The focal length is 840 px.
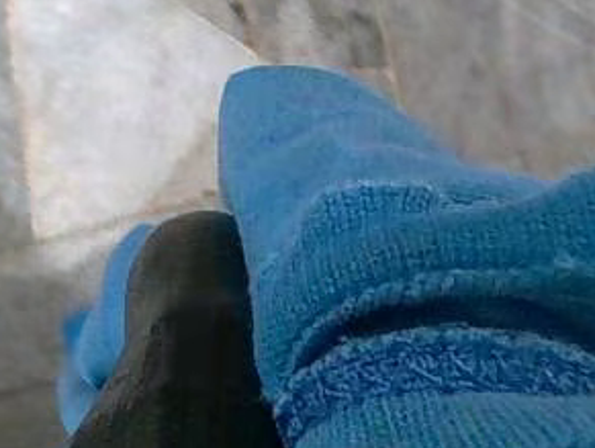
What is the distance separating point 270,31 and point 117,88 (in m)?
0.14

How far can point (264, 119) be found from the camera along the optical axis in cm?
11.0

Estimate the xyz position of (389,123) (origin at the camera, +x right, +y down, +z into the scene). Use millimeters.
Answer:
(11, -12, 103)

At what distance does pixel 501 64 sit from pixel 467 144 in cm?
7.9

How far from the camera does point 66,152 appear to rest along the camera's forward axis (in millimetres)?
654

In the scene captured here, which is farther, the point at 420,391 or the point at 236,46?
the point at 236,46

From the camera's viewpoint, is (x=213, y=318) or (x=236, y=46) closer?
(x=213, y=318)

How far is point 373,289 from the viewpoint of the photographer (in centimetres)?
6.0

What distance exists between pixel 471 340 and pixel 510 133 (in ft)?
2.24

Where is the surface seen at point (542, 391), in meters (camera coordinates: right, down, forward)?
(0.016, 0.011, 0.055)

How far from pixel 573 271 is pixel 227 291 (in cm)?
2.8

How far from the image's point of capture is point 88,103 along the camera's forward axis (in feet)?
2.18

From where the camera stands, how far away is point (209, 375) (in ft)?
0.20

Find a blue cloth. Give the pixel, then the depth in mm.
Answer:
[520, 318], 61 mm

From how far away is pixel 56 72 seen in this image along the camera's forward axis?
2.181ft

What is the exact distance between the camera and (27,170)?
2.126 ft

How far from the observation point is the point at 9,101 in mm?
656
